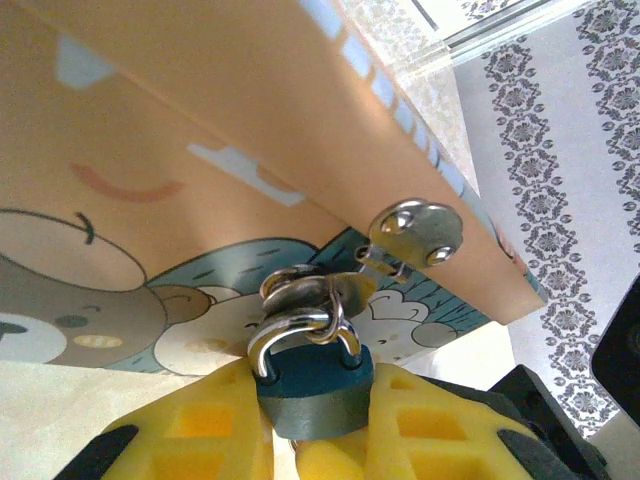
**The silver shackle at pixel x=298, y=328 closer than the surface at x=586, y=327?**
yes

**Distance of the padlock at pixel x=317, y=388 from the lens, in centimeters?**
about 7.6 cm

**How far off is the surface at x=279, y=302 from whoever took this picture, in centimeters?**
about 7.2 cm

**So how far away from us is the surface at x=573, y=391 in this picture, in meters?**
about 0.575 m

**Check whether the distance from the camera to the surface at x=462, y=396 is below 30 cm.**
yes

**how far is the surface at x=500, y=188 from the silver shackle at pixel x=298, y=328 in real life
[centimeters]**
about 65.8 cm

